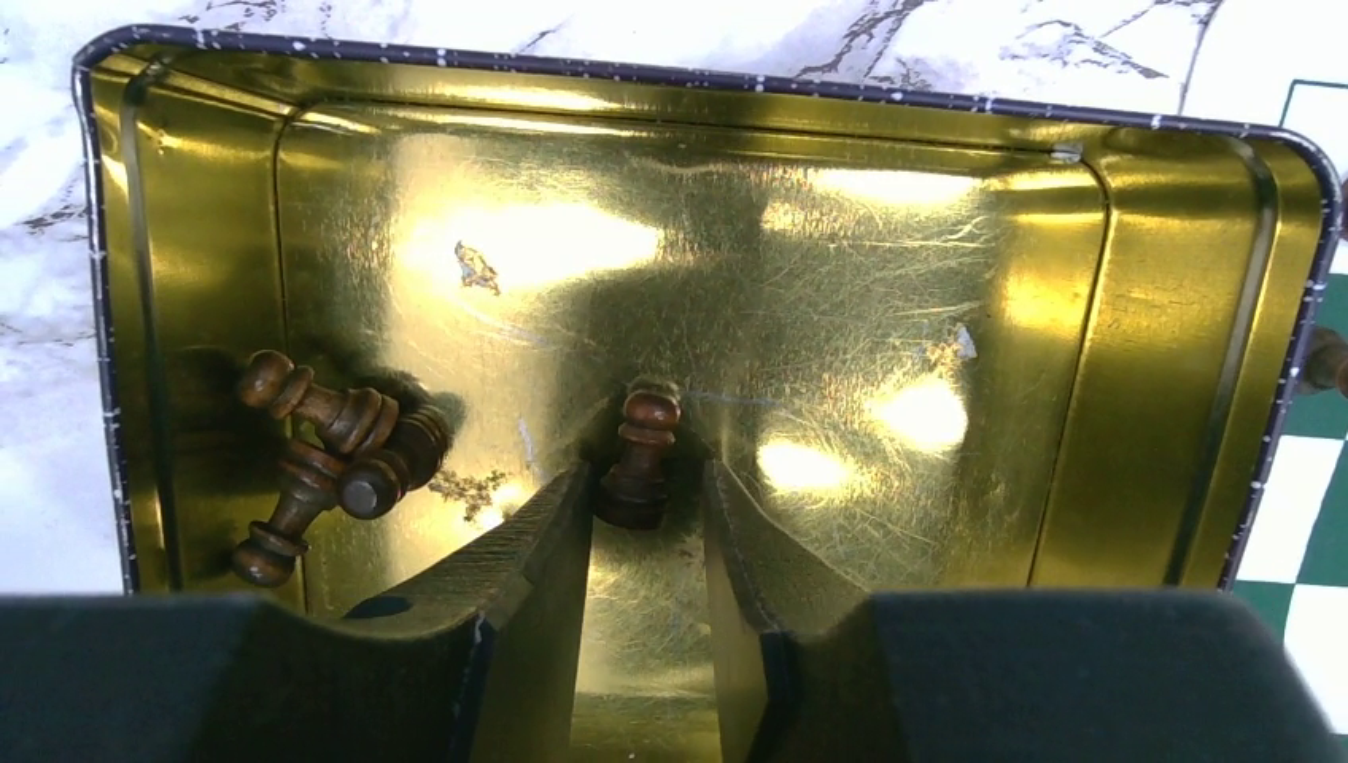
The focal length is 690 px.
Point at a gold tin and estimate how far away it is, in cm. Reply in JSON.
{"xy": [967, 294], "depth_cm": 14.5}
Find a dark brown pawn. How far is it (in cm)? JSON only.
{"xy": [353, 417], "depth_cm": 13.3}
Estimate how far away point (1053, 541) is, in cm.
15.4
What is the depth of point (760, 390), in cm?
15.0
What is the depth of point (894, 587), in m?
0.163
